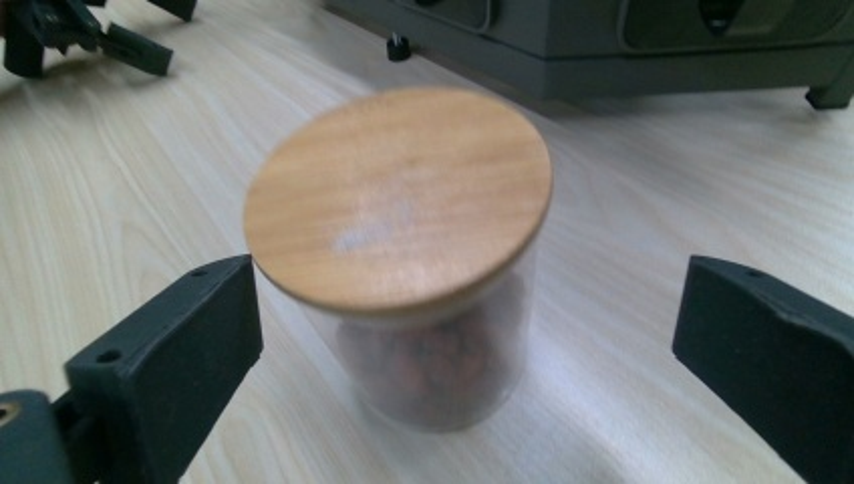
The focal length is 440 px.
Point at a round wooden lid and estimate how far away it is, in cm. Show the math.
Location: (401, 190)
Edges: (244, 225), (550, 178)
Apparent size = √((550 − 244)² + (225 − 178)²) = 310 px
Actual size ≈ 6.1 cm
Distance = focal length × actual size / apparent size = 440 × 6.1 / 310 = 8.7 cm
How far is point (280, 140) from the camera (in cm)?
24.7
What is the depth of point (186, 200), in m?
0.224
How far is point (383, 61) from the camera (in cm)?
28.9
